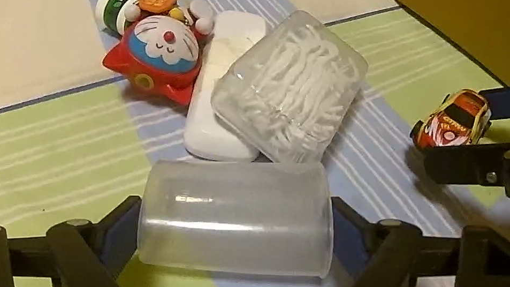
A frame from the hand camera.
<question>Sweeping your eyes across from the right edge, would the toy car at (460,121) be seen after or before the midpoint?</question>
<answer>before</answer>
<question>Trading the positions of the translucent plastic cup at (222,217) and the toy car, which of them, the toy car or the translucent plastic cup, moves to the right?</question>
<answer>the translucent plastic cup</answer>
